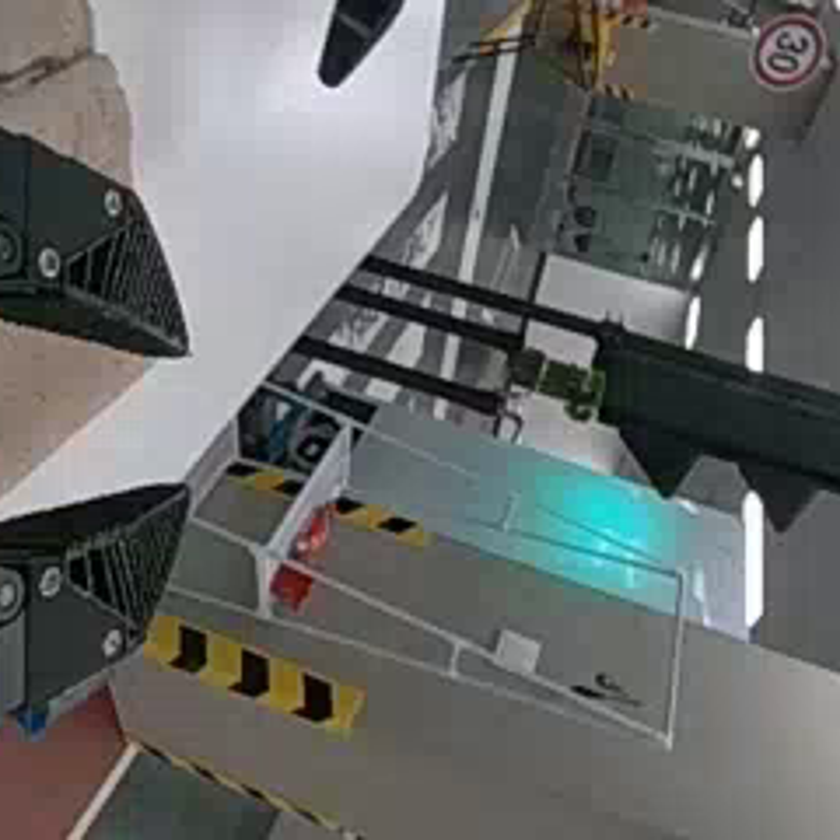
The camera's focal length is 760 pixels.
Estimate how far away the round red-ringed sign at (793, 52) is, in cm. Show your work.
True span: about 52.6 cm
Endpoints: (754, 52), (824, 52)
Apparent span = 824 - 754 = 70 px
Distance = focal length * true span / apparent span = 760 * 52.6 / 70 = 571.1 cm
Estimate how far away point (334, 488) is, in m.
2.310
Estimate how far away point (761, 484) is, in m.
2.177
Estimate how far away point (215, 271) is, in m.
0.518
